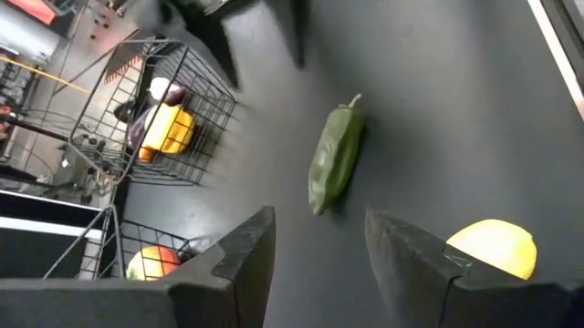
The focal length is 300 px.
the point at (169, 49) z distance from camera:
71.7 cm
closest to lens, the point at (360, 94) or the point at (385, 239):
The point at (385, 239)
camera proximity the point at (286, 181) vs the point at (473, 169):
The point at (473, 169)
